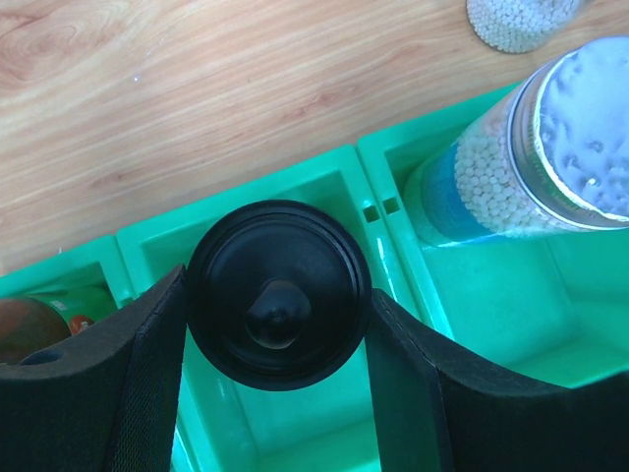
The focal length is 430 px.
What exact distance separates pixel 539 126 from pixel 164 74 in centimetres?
23.5

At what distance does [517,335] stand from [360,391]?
107mm

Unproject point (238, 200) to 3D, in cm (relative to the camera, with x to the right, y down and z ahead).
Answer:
(-3.6, -1.7, 19.7)

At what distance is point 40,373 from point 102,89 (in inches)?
10.40

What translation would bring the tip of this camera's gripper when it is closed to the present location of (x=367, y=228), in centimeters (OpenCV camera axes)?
(3.3, -2.3, 5.0)

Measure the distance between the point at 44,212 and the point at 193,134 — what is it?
111 mm

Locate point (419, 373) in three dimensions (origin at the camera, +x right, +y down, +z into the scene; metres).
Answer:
(0.021, 0.028, 0.088)

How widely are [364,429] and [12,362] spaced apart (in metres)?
0.194

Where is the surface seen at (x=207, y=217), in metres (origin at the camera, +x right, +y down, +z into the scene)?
(-0.050, -0.008, 0.195)

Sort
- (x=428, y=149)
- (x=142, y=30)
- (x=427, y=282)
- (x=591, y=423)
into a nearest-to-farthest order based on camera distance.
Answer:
1. (x=591, y=423)
2. (x=427, y=282)
3. (x=428, y=149)
4. (x=142, y=30)

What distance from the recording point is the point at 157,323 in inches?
3.71

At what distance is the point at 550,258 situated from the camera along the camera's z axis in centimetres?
27.9

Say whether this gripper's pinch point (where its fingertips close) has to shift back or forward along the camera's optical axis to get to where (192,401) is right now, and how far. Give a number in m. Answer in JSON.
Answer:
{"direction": "back", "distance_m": 0.049}

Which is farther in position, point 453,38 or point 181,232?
point 453,38

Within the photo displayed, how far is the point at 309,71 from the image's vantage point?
281mm

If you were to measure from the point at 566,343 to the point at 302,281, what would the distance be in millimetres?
226

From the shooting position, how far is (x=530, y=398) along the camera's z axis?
0.051m

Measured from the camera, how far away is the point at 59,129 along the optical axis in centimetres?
27.2

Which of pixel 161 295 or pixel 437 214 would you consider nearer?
pixel 161 295

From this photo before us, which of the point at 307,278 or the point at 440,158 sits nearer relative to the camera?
the point at 307,278

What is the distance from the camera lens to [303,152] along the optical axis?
0.278 meters

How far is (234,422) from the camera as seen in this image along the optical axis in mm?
237

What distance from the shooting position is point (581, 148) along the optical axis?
0.420ft

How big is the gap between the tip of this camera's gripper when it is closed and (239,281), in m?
0.024

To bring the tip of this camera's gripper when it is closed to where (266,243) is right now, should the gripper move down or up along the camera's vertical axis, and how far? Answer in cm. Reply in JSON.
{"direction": "up", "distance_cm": 1.8}

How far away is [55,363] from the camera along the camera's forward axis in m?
0.068

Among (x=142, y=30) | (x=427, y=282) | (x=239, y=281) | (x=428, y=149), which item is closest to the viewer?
(x=239, y=281)
